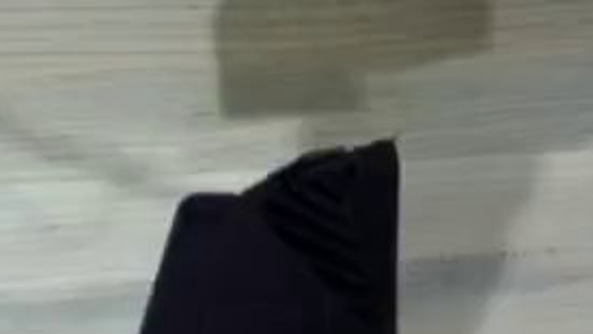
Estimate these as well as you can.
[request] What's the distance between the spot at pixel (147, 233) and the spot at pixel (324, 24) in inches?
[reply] 4
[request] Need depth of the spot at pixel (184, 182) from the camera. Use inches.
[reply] 12
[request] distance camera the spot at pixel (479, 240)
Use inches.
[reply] 13
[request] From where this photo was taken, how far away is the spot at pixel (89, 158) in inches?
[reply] 12
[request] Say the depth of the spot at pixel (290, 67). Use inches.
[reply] 12
